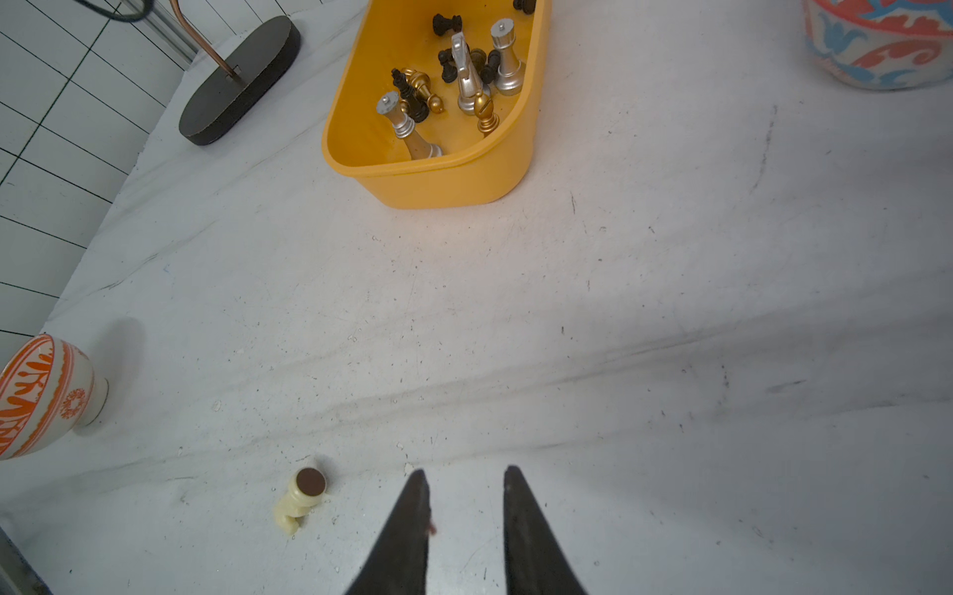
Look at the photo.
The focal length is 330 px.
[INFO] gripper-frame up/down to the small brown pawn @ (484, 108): 9.4 cm up
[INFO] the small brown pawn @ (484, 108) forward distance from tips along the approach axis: 19.5 cm
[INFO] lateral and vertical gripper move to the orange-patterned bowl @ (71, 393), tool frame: 37.6 cm left / 13.1 cm down
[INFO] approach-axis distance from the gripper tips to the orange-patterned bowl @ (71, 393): 18.0 cm
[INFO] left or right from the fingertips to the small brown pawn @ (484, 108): right
